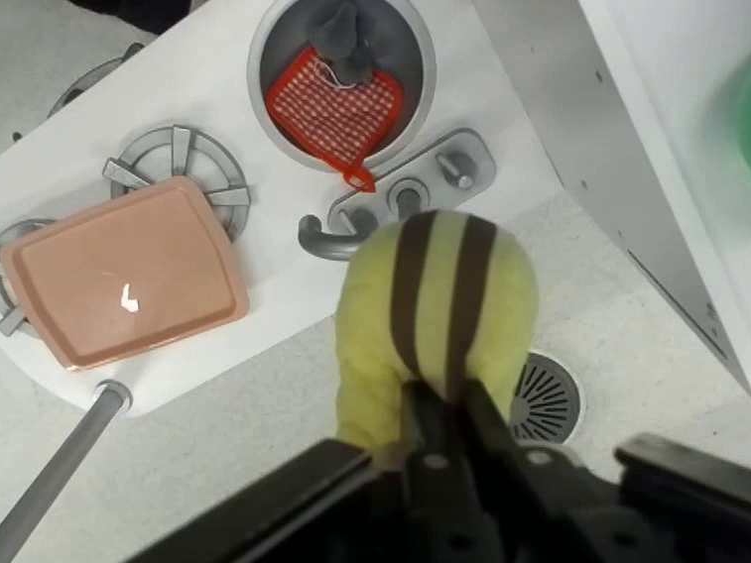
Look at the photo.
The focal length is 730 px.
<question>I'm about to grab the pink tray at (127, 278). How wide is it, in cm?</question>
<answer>That'd be about 14.9 cm.</answer>
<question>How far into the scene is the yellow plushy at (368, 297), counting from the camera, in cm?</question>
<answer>Estimated at 17.0 cm.</answer>
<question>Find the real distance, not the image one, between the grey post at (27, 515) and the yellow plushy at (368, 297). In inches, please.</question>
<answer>Estimated: 21.1 in.</answer>
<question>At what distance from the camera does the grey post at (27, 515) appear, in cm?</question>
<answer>It's 61.4 cm away.</answer>
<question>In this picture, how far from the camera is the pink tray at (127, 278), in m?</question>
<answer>0.711 m or so.</answer>
